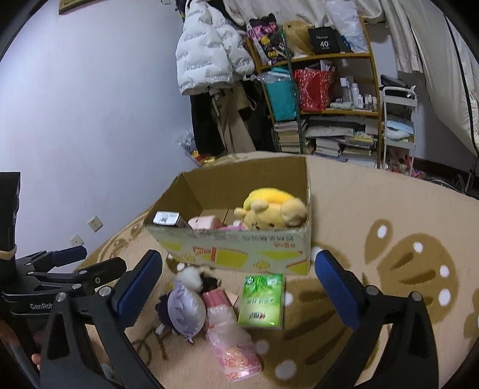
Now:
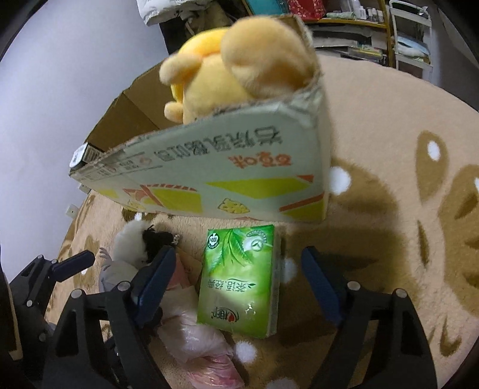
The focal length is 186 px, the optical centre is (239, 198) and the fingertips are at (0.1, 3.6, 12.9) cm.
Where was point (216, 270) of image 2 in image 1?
[252, 294]
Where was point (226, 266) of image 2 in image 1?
[258, 292]
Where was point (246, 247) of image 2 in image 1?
[269, 283]
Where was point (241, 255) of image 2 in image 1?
[266, 286]
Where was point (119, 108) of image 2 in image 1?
[178, 184]
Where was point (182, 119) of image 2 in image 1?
[244, 217]
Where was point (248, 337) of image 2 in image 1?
[264, 336]
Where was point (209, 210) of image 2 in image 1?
[245, 266]
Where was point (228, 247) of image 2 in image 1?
[259, 283]
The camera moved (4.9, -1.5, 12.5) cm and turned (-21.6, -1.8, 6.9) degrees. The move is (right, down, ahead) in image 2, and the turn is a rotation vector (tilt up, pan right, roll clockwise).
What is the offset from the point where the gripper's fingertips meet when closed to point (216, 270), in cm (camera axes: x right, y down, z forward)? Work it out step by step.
In image 1: (252, 294)
Lens distortion: too large to triangulate
Estimated depth ≈ 11.7 cm
Right of the camera ≈ -1.5 cm
Down from the camera ≈ 4.8 cm
From the fingertips = (right, down, depth) − fingertips = (-1.5, 4.8, 11.7) − (0.1, 3.6, 12.9) = (-1.6, 1.2, -1.2) cm
Would closing now pinch that exact spot? yes
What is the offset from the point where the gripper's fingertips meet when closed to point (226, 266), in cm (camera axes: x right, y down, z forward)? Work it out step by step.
In image 1: (258, 292)
Lens distortion: too large to triangulate
Estimated depth ≈ 11.5 cm
Right of the camera ≈ -0.8 cm
Down from the camera ≈ 4.4 cm
From the fingertips = (right, down, depth) − fingertips = (-0.8, 4.4, 11.5) − (0.1, 3.6, 12.9) = (-0.9, 0.8, -1.4) cm
Would closing now pinch that exact spot? yes
